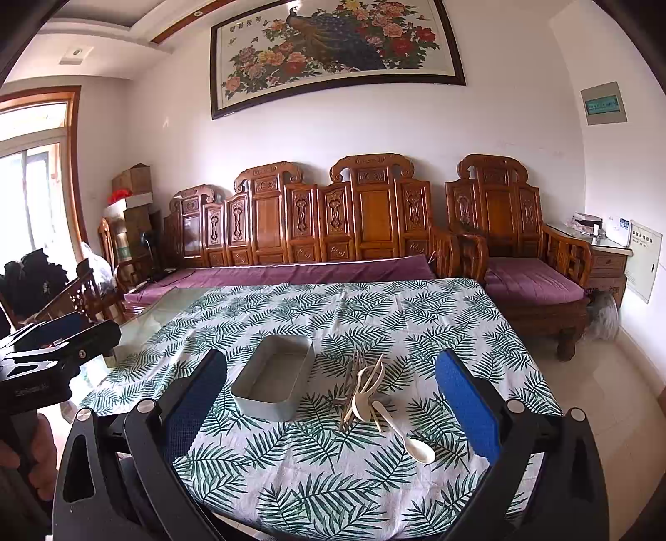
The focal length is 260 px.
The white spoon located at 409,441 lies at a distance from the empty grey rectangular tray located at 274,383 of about 0.30 metres.
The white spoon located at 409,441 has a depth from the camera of 0.34 metres.
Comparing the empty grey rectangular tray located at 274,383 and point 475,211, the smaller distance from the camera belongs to the empty grey rectangular tray located at 274,383.
